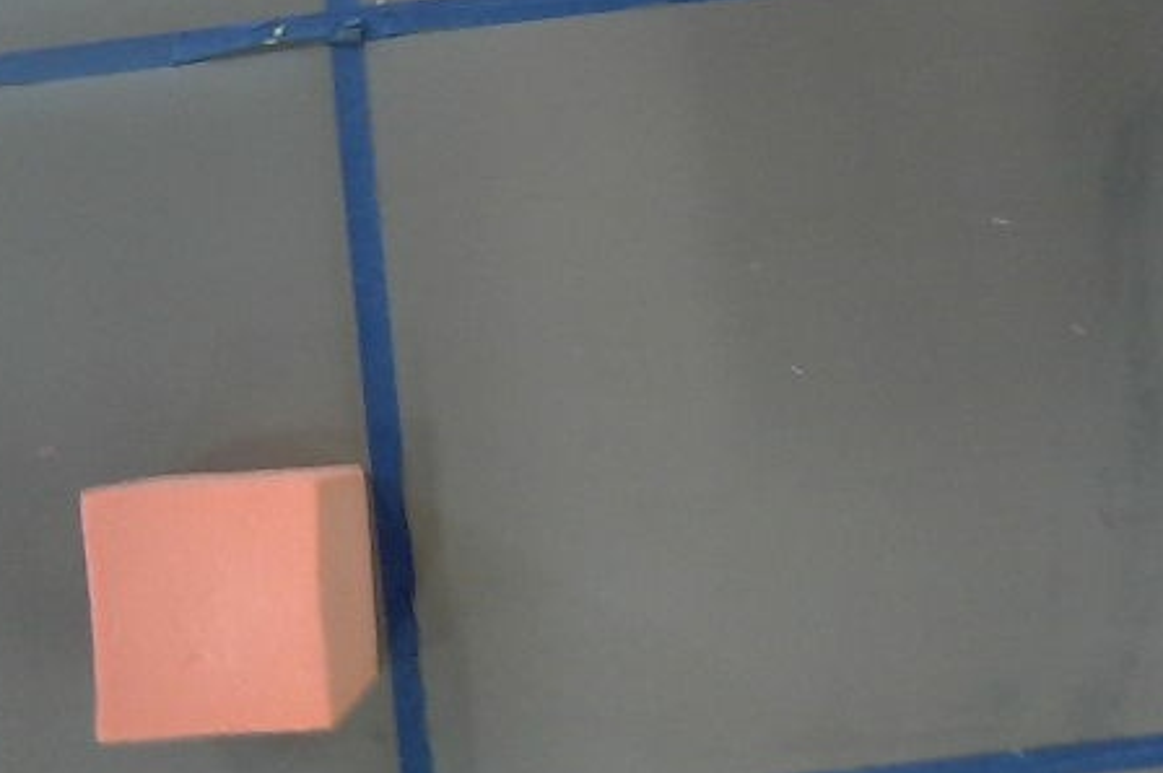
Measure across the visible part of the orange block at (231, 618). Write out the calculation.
Actual size ≈ 6.2 cm
Edge pixels: (224, 475), (238, 732)
Size in the image = sqrt((238 - 224)^2 + (732 - 475)^2) = 257 px
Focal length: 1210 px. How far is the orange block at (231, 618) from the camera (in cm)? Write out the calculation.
Depth = focal length * actual size / size in the image = 1210 * 6.2 / 257 = 29.2 cm
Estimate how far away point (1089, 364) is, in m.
0.346
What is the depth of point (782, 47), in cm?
34.6
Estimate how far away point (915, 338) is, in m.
0.347
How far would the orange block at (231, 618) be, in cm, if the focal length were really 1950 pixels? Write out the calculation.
Depth = focal length * actual size / size in the image = 1950 * 6.2 / 257 = 47.0 cm
